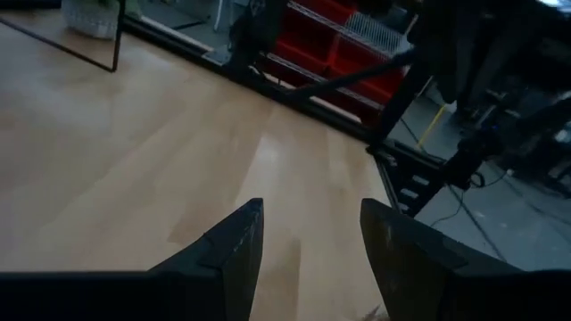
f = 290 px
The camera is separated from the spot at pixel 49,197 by 242 mm.
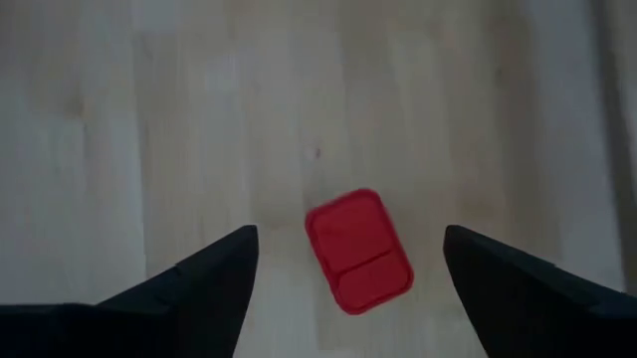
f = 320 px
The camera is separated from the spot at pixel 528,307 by 68 mm.
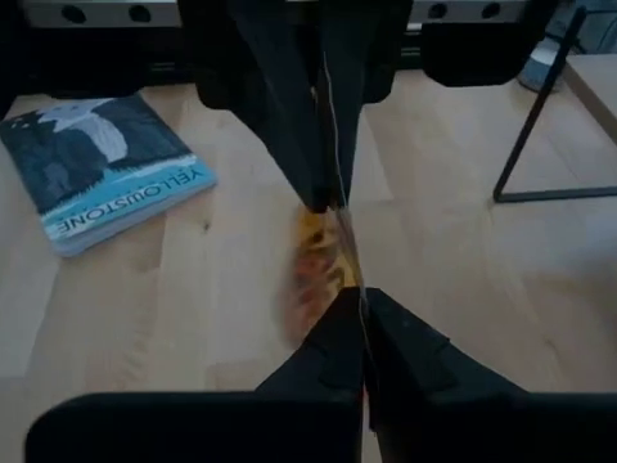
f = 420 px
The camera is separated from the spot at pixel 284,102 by 104 mm.
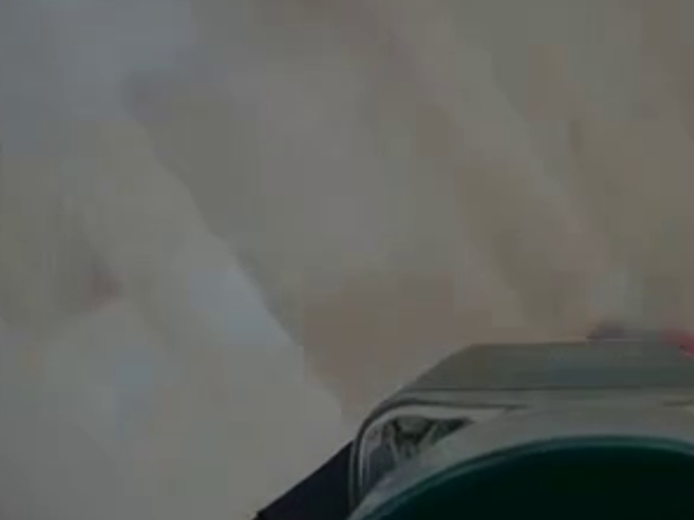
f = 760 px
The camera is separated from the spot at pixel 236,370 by 320 mm.
